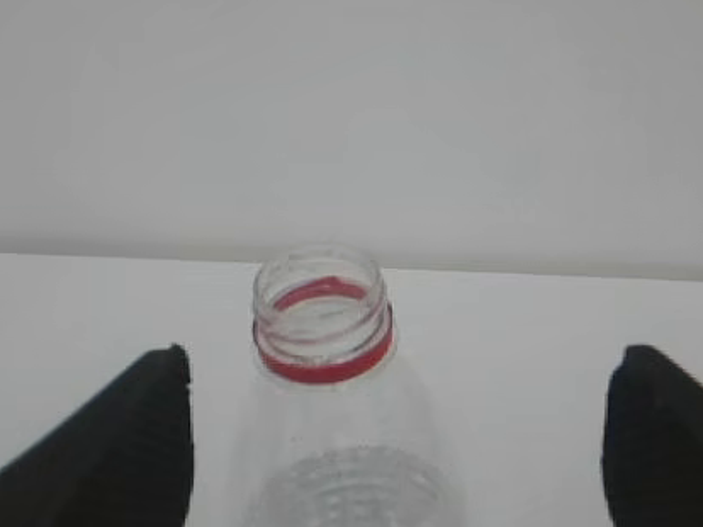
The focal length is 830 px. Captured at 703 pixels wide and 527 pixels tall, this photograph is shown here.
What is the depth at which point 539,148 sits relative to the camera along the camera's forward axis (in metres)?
0.498

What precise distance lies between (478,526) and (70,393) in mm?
241

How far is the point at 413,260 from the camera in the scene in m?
0.568

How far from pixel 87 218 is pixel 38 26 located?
0.142m

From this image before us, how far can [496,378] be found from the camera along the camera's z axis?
0.468 m

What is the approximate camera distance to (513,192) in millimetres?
520

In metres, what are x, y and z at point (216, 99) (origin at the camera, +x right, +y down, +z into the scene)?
(-0.083, -0.102, 0.516)

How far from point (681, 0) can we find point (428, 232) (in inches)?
8.31

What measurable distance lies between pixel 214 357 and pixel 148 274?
105 mm

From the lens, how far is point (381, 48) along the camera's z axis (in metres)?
0.475

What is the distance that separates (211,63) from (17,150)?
158 mm

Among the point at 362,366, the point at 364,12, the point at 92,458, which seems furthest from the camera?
the point at 364,12

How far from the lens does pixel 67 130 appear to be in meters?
0.549

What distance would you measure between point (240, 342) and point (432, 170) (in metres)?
0.158

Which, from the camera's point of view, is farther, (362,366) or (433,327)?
(433,327)

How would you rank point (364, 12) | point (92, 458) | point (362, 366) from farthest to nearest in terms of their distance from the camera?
point (364, 12) → point (362, 366) → point (92, 458)

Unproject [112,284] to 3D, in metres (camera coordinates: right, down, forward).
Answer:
(-0.158, 0.013, 0.569)

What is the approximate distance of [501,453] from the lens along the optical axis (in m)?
0.425

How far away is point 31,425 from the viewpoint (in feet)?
1.541

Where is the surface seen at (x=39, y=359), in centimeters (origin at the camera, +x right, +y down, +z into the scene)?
(-18.3, 5.6, 51.3)

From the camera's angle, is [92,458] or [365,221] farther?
[365,221]

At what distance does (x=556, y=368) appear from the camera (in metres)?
0.469

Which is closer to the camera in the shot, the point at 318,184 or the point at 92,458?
the point at 92,458
